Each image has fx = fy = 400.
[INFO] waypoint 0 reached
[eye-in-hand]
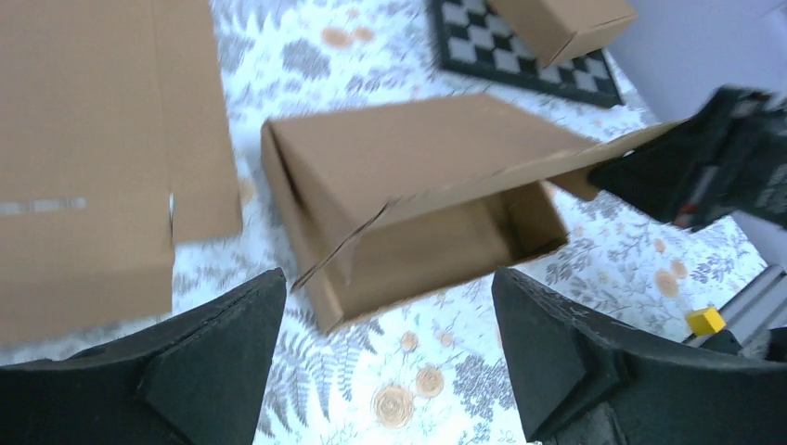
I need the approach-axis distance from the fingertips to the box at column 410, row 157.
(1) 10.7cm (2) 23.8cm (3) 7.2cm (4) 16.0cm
4
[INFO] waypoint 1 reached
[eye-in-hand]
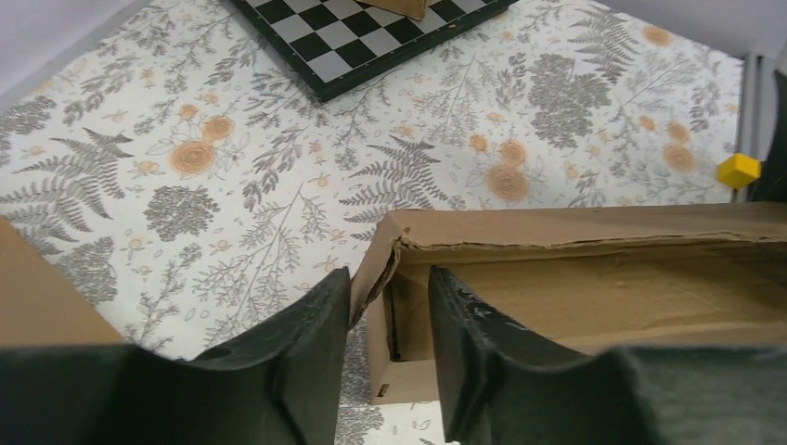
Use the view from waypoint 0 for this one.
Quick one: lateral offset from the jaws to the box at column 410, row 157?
Right by 1.3cm.
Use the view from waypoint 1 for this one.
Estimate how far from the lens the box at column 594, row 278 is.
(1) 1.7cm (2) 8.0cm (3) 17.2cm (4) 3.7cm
3
